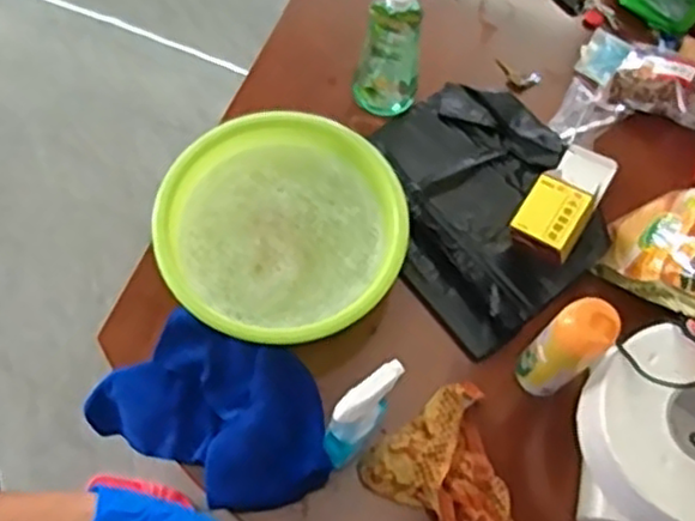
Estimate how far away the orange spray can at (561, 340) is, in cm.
95.0
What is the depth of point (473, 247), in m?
1.131
